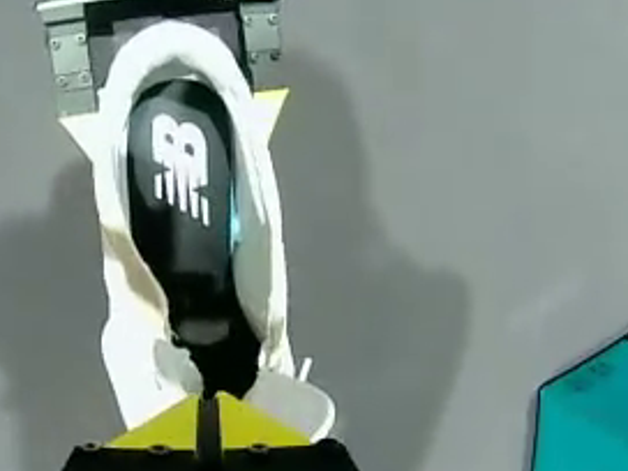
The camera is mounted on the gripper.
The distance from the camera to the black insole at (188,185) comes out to 25.3 centimeters.
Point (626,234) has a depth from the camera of 41.1 centimeters.
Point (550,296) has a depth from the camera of 38.5 centimeters.
